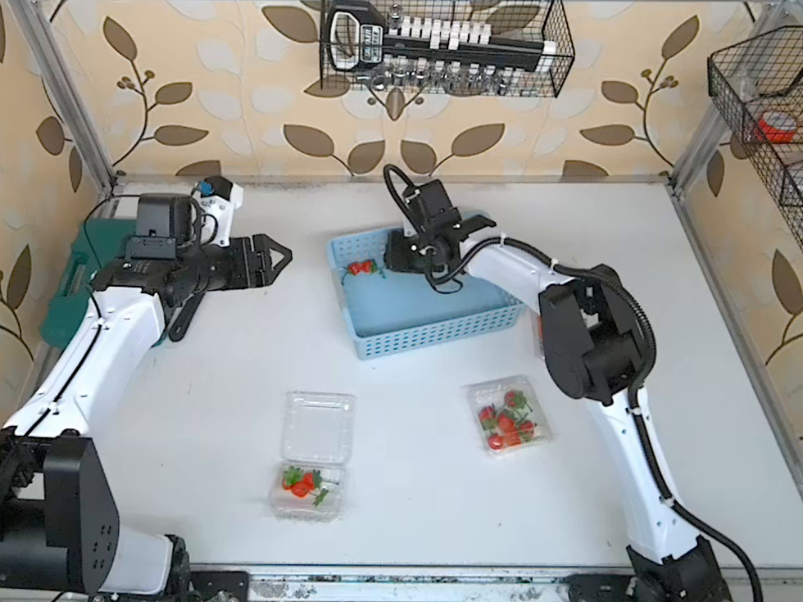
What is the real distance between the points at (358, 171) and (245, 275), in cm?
57.9
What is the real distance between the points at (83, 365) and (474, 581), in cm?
58.4
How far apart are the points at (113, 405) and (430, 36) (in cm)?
61.7
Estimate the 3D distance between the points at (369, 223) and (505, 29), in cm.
39.2
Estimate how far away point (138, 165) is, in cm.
126.0
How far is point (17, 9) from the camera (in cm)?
96.1
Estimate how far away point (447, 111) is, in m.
1.14
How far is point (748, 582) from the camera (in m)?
0.70
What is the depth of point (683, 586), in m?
0.65
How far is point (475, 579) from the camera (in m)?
0.79
